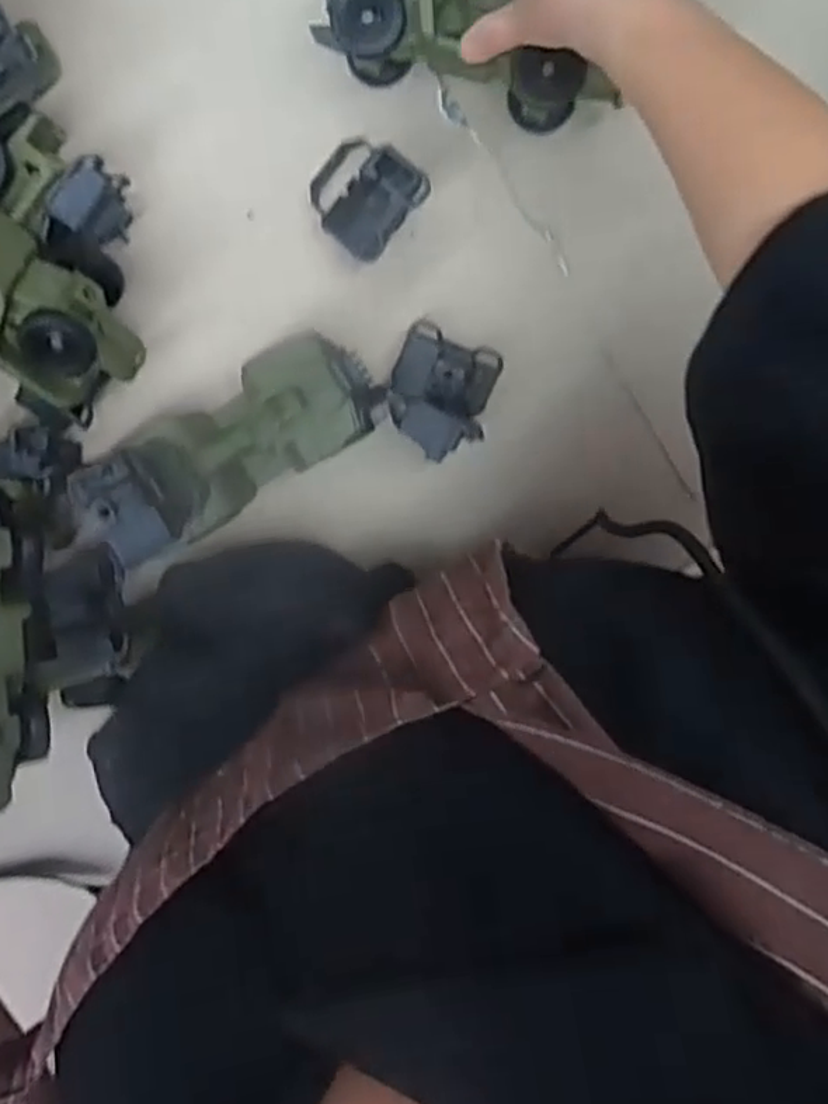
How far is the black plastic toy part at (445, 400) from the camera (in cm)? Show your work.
Endpoints: (483, 346), (434, 461)
Real size ≈ 8.4 cm
Size in the image = √((483 − 434)² + (461 − 346)²) = 125 px
Focal length ≈ 880 px
Distance from the camera = focal length × real size ÷ size in the image = 880 × 8.4 ÷ 125 = 59.1 cm
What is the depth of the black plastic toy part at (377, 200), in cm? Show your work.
Endpoints: (398, 151), (329, 236)
Real size ≈ 7.4 cm
Size in the image = √((398 − 329)² + (236 − 151)²) = 109 px
Distance from the camera = focal length × real size ÷ size in the image = 880 × 7.4 ÷ 109 = 59.7 cm
